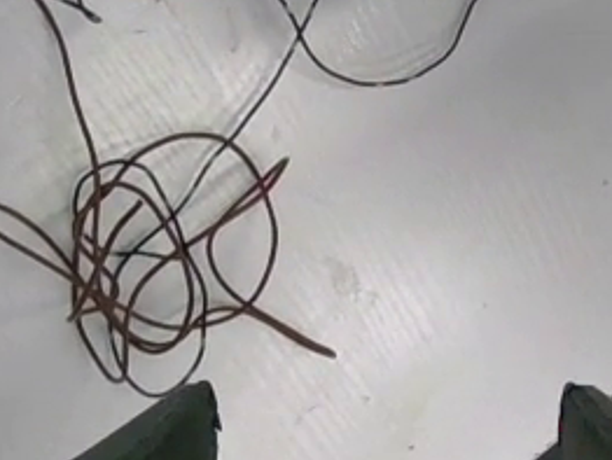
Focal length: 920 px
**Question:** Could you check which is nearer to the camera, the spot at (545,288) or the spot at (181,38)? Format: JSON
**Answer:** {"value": "spot at (181,38)"}

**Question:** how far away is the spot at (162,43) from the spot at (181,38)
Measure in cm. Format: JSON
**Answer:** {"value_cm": 0.6}

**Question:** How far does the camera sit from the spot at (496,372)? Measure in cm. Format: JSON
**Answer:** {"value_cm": 36.6}

